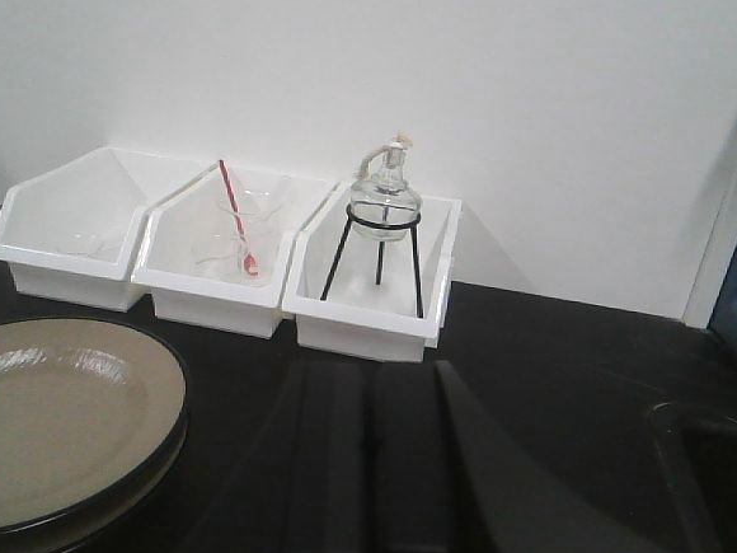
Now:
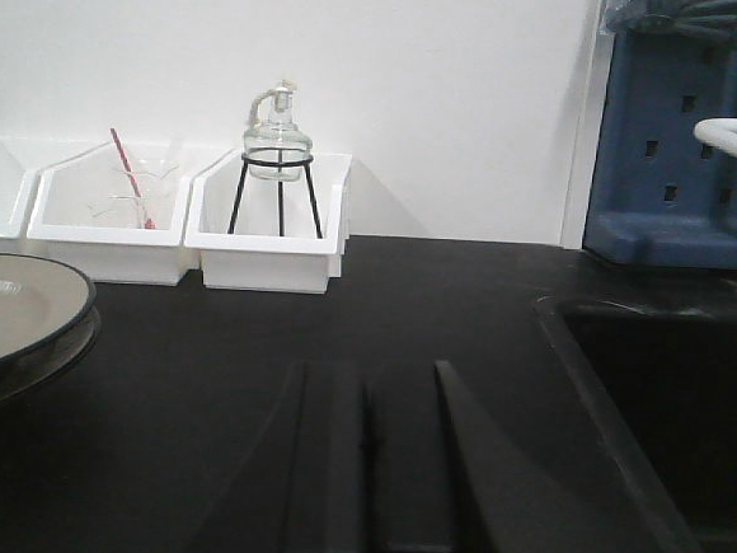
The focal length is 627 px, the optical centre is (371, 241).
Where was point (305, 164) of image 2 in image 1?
[412, 226]
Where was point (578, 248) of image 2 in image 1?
[703, 328]
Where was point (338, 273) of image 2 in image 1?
[435, 345]
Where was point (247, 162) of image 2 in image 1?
[351, 218]
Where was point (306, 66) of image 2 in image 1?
[423, 106]
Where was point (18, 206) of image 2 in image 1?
[125, 248]
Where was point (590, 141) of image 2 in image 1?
[736, 216]
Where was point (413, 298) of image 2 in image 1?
[513, 387]
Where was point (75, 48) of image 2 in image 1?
[191, 69]
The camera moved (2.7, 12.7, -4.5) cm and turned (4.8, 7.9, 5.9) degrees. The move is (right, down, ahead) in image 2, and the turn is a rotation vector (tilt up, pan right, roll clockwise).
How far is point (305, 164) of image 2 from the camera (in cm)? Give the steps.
Same point in image 1: (412, 226)
Lens distortion: small
Without the rotation = (412, 226) rotated by (-4.8, -7.9, -5.9) degrees = (326, 279)
Parallax in y = 279 - 164 = 115 px
Pixels from centre = 279 - 241 = 38 px
Depth = (focal length * move down - pixels from centre * move ahead) / parallax = (627 * 12.7 - 38 * (-4.5)) / 115 = (7962.9 - (-171)) / 115 = 8133.9 / 115 = 70.7 cm
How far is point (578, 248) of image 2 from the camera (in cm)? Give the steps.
Same point in image 1: (703, 328)
Lens distortion: small
Without the rotation = (703, 328) rotated by (-4.8, -7.9, -5.9) degrees = (612, 346)
Parallax in y = 346 - 248 = 98 px
Pixels from centre = 346 - 241 = 105 px
Depth = (focal length * move down - pixels from centre * move ahead) / parallax = (627 * 12.7 - 105 * (-4.5)) / 98 = (7962.9 - (-472.5)) / 98 = 8435.4 / 98 = 86.1 cm
